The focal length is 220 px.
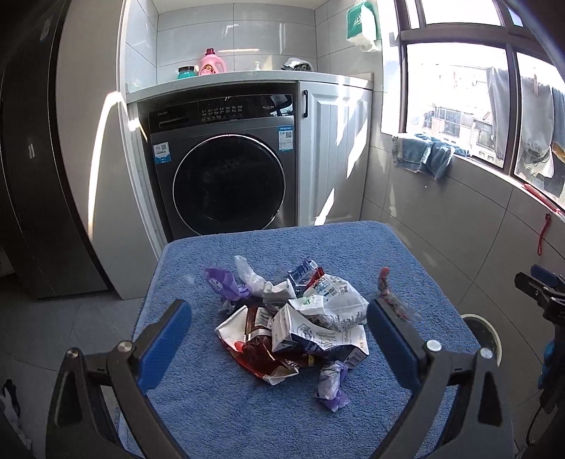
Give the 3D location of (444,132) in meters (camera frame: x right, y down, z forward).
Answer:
(0.743, -0.478, 0.678)

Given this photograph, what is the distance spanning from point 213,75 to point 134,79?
0.395 metres

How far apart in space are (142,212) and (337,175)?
928mm

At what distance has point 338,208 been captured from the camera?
1.164m

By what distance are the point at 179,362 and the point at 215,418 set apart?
4.12 inches

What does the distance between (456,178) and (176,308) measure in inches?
34.50

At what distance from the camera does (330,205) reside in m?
1.136

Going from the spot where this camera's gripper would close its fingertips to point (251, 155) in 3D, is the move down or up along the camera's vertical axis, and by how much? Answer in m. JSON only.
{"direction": "up", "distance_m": 0.366}

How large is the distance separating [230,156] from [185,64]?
36.00 inches

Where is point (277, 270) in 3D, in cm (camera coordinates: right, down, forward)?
(-0.4, 6.5, 42.6)

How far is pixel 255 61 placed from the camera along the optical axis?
1.091 meters

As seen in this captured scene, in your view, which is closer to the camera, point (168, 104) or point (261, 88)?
point (168, 104)

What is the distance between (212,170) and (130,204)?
0.366m

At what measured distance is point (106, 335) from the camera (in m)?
0.736

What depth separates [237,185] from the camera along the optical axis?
87.1cm

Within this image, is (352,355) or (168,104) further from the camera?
(168,104)

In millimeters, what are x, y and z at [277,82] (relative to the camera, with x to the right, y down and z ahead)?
(-12, -640, 725)

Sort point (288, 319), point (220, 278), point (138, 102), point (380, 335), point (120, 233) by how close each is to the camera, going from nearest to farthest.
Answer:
point (380, 335) < point (288, 319) < point (220, 278) < point (138, 102) < point (120, 233)

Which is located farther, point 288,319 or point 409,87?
point 409,87

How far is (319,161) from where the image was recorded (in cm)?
98.0

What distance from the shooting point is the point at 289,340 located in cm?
21.6

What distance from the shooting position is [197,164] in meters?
0.773

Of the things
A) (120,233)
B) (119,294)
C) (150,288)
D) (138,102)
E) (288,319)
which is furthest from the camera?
(119,294)

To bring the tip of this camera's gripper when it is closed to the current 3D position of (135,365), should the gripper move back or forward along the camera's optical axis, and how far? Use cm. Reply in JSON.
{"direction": "back", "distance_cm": 7.4}

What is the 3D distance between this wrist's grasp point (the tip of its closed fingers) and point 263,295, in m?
0.165

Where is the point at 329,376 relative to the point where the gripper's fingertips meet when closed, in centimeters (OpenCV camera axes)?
(6.0, 13.2, 8.8)

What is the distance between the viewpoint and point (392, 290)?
14.44 inches
